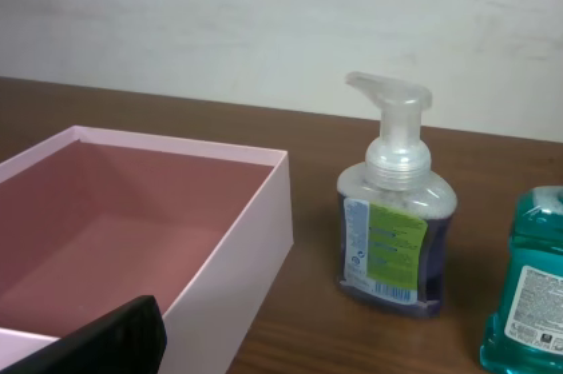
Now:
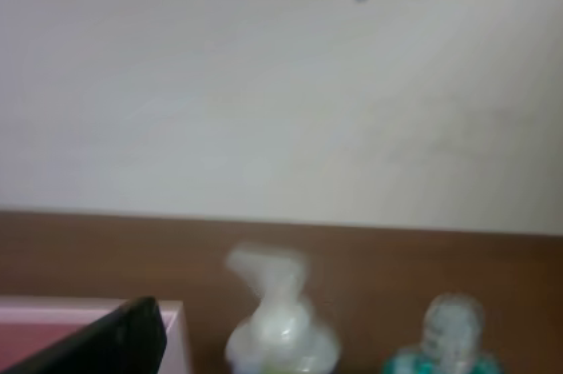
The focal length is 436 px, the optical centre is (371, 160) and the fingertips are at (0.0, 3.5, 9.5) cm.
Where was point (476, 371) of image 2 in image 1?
out of view
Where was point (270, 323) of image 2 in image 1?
[389, 148]
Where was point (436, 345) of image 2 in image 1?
out of view
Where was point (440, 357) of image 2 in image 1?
out of view
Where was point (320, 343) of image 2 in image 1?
[439, 186]
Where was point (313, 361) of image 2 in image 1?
[433, 197]
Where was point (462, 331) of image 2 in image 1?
out of view
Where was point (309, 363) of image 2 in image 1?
[428, 198]
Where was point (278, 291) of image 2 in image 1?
[398, 117]
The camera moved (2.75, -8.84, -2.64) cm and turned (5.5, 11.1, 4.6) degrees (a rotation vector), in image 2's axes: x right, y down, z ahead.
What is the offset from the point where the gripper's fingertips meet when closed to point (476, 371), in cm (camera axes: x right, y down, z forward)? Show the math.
In image 1: out of view, so can't triangulate
Depth: about 25.5 cm
Right of the camera: about 6.2 cm
Down from the camera: about 12.5 cm
From the fingertips = (right, down, depth) - fingertips = (6.2, 12.5, 25.5) - (0.0, 3.5, 9.5) = (6.2, 9.0, 16.0) cm
Would closing now pinch that exact spot? no
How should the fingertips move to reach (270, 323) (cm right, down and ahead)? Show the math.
In image 1: (389, 148)
Lens distortion: small
Without the rotation = (389, 148) rotated by (-5.5, -11.1, -4.6) degrees = (305, 192)
Disparity in y = 192 - 323 = -131 px
Pixels from centre = 192 - 160 = 32 px
Depth = (focal length * move down - pixels from centre * move ahead) / disparity = (436 * (-8.84) - 32 * (-2.64)) / (-131) = (-3854.24 - (-84.48)) / (-131) = -3769.76 / (-131) = 28.8 cm
Right of the camera = (x - centre x) * depth / focal length = (270 - 371) * 28.8 / 436 = -6.7 cm
Down from the camera = (y - centre y) * depth / focal length = (323 - 160) * 28.8 / 436 = 10.8 cm
From the fingertips = (right, down, depth) - fingertips = (-6.7, 10.8, 28.8) - (0.0, 3.5, 9.5) = (-6.7, 7.3, 19.3) cm
Would closing now pinch that exact spot? no
